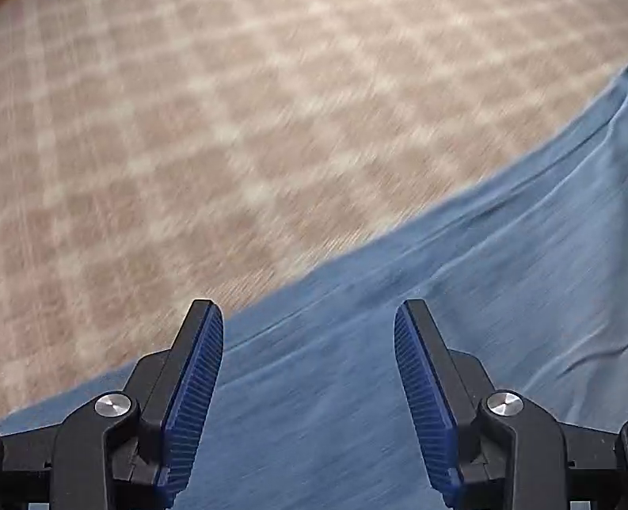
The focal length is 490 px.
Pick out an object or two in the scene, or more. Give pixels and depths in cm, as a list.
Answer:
- bed [159,97]: 28.2 cm
- pants [477,294]: 21.7 cm

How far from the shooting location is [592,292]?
8.43 inches

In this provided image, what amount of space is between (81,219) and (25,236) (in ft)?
0.116

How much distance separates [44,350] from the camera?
0.213 meters

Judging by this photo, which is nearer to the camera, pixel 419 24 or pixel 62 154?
pixel 62 154

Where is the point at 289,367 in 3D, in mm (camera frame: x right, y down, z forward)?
(-10, 45, 192)

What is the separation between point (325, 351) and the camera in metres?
0.197

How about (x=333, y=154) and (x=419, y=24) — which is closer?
(x=333, y=154)

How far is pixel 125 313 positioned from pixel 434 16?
0.306 meters

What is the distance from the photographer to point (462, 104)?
0.299m

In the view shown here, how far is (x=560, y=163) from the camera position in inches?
9.92

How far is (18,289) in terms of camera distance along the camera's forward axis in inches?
8.84

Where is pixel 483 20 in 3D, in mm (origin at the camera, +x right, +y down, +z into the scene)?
(139, -186, 345)

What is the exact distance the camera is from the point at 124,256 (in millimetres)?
237

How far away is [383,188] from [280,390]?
129 millimetres

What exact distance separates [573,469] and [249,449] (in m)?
0.138

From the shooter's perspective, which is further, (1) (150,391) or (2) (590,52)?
(2) (590,52)

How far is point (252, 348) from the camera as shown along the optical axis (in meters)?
0.195
